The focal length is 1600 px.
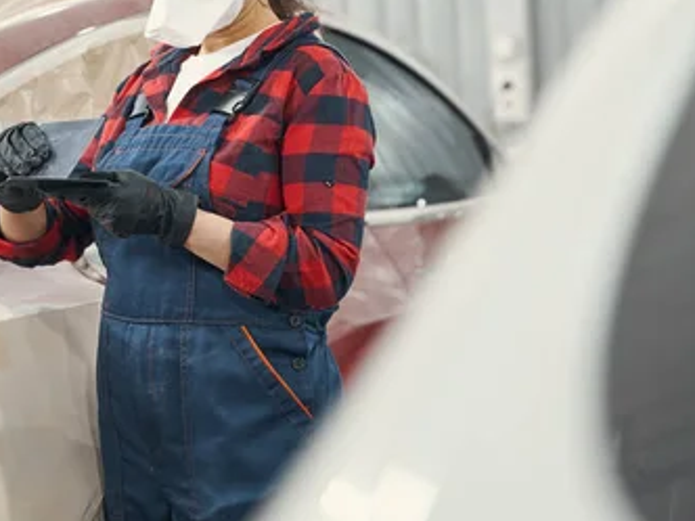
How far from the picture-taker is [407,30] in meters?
6.07

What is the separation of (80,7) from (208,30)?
0.47 m

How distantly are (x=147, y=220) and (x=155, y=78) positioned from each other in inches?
13.1

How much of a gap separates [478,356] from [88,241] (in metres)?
1.61

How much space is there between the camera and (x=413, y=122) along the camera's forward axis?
131 inches

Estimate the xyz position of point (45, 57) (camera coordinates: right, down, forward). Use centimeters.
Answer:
(-46, -31, 245)

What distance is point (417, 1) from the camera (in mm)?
6017

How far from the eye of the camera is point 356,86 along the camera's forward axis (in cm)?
211

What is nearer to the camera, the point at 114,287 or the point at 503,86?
the point at 114,287

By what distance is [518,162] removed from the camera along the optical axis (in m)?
0.84

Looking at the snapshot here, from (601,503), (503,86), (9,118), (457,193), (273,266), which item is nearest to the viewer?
(601,503)

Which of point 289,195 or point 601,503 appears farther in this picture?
point 289,195

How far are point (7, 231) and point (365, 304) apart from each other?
79cm

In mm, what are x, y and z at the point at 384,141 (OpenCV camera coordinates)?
(73, -238, 3182)

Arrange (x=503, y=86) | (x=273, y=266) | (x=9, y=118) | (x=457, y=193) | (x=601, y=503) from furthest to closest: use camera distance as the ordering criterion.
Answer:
(x=503, y=86), (x=457, y=193), (x=9, y=118), (x=273, y=266), (x=601, y=503)

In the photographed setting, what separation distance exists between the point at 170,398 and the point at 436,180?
1.32 m

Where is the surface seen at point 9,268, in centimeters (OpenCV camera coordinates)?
(-48, 1, 228)

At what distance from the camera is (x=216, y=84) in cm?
213

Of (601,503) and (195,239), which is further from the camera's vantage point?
(195,239)

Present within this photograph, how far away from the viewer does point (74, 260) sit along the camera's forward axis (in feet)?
7.50

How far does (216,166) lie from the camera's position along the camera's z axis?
6.76 feet

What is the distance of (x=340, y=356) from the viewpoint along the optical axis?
2.71 m

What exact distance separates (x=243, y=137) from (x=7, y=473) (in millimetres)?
529
